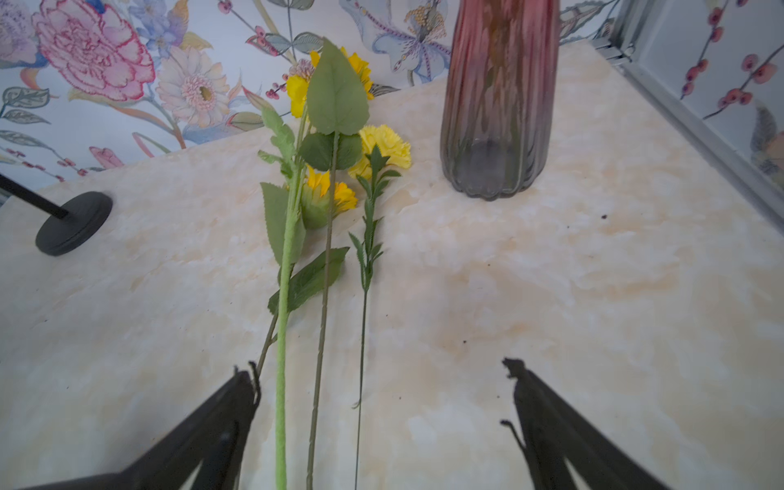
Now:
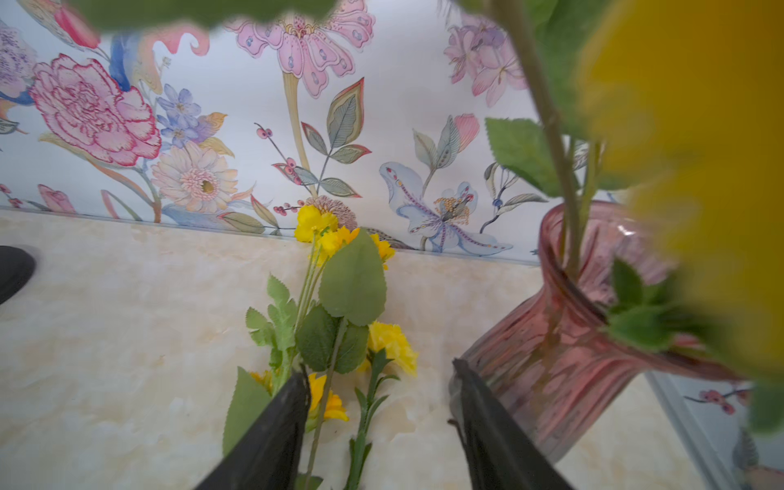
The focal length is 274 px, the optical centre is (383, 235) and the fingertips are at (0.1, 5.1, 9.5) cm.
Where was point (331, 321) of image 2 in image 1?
[326, 138]
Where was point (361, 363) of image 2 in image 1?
[359, 163]
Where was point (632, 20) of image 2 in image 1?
out of view
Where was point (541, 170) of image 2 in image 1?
out of view
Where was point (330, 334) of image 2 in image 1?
[327, 147]
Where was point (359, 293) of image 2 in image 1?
[342, 107]
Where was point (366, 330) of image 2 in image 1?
[359, 138]
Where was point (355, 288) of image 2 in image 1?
[338, 103]
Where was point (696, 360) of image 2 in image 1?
out of view
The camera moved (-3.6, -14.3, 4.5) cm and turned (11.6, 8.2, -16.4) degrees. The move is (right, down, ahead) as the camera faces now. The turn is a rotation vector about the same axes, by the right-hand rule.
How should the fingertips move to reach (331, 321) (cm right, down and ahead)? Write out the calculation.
Match in image 1: (326, 138)
Lens distortion: small, but non-square pixels can throw off triangulation
Estimated depth ≈ 28.2 cm
Right of the camera ≈ -5.3 cm
Down from the camera ≈ 8.3 cm
From the fingertips = (right, down, depth) - fingertips = (-5.3, 8.3, 28.2) - (0.1, 5.1, 9.5) = (-5.4, 3.2, 18.7) cm
Would closing now pinch that exact spot? no
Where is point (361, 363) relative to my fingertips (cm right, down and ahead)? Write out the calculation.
Match in image 1: (359, 163)
Lens distortion: small, but non-square pixels can throw off triangulation
Estimated depth ≈ 26.8 cm
Right of the camera ≈ -2.1 cm
Down from the camera ≈ 11.7 cm
From the fingertips = (right, down, depth) - fingertips = (-2.1, 11.7, 26.8) - (0.1, 5.1, 9.5) = (-2.2, 6.6, 17.3) cm
Would closing now pinch that exact spot? no
